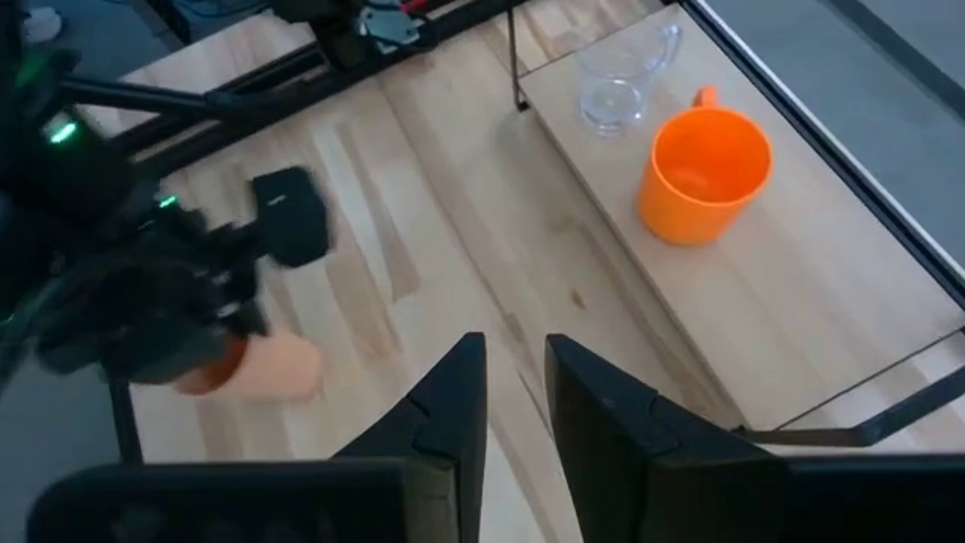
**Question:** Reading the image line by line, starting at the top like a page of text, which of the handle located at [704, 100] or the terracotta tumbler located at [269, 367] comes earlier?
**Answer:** the handle

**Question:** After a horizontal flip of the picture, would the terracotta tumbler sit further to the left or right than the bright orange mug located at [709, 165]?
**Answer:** right

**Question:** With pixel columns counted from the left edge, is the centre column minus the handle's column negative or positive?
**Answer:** negative

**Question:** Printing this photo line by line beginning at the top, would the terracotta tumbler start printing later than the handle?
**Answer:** yes

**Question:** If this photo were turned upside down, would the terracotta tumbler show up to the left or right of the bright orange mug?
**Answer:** right

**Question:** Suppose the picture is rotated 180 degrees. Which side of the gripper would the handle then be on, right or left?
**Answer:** left

